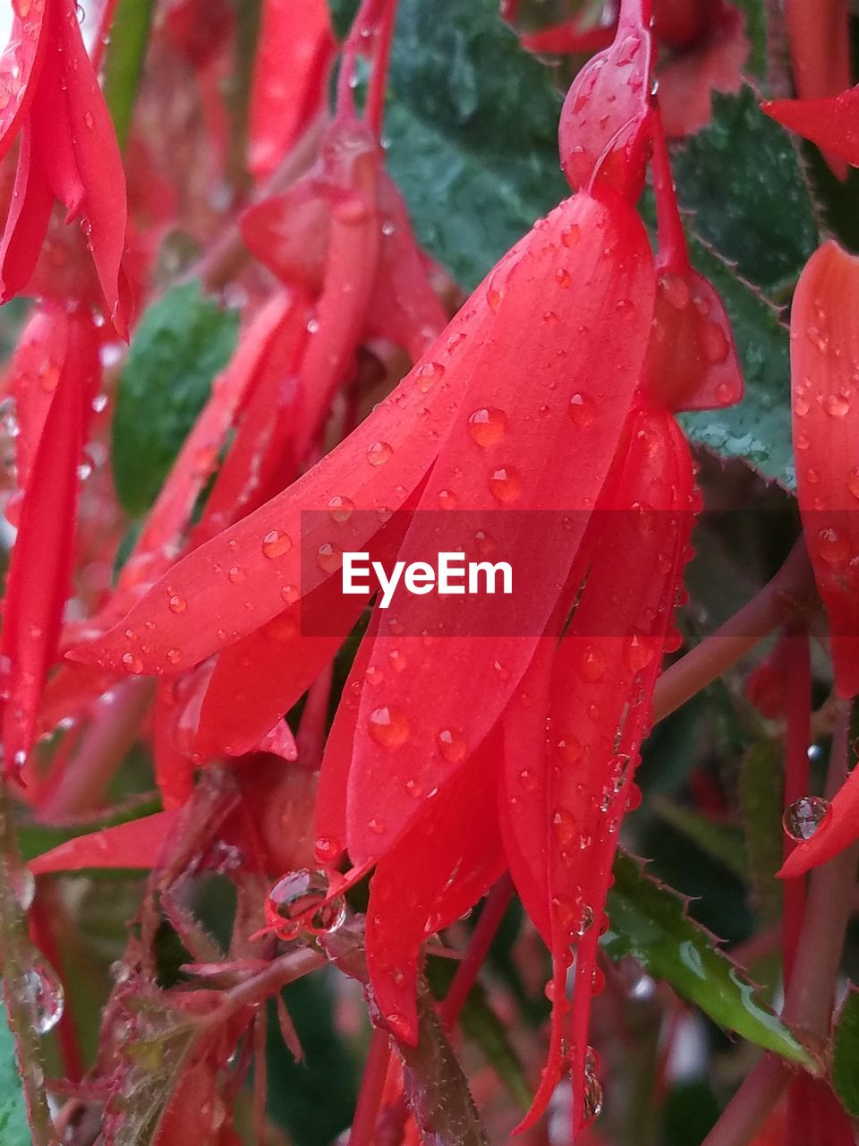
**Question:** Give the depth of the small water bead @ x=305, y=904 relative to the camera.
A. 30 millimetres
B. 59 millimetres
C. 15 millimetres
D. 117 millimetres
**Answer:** D

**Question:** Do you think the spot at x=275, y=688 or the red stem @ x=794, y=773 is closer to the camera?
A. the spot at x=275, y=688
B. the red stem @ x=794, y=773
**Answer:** A

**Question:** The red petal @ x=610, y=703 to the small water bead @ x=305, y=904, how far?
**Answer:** 27 millimetres.

